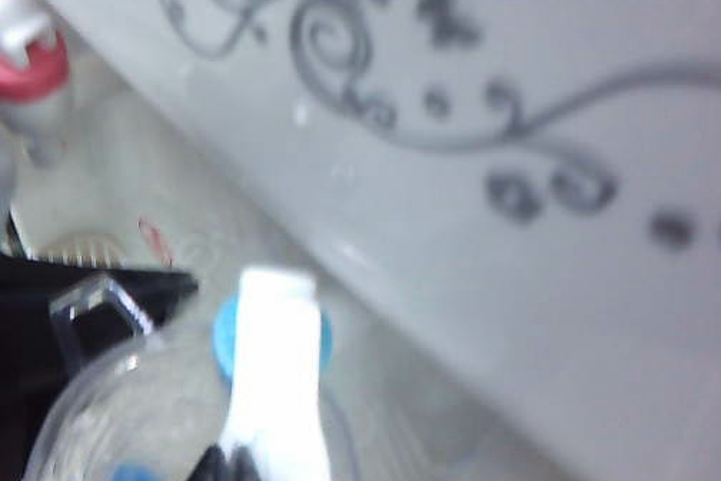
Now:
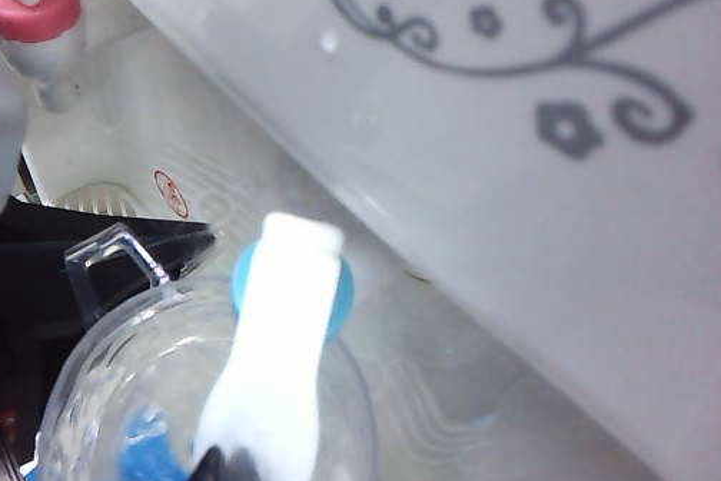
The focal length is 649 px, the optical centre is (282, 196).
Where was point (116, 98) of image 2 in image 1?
[101, 150]
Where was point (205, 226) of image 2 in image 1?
[188, 276]
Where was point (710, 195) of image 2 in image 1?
[636, 257]
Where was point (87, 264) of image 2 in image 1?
[72, 315]
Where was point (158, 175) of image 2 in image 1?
[142, 224]
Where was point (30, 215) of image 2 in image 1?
[17, 270]
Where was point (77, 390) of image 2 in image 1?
[61, 441]
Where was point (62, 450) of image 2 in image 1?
out of view
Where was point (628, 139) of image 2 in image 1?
[565, 208]
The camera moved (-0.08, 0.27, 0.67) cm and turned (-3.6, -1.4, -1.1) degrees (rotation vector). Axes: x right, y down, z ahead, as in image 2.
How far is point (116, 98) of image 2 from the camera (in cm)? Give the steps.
In image 1: (101, 150)
Lens distortion: small
With the camera's turn undone = (101, 150) rotated by (3.6, 1.4, 1.1) degrees = (118, 106)
Shift in y = 106 - 98 = 8 px, too small to triangulate
Depth ~ 29.3 cm
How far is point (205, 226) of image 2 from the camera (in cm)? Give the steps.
In image 1: (188, 276)
Lens distortion: small
With the camera's turn undone = (188, 276) rotated by (3.6, 1.4, 1.1) degrees = (204, 233)
Shift in y = 233 - 226 = 7 px, too small to triangulate
Depth ~ 21.6 cm
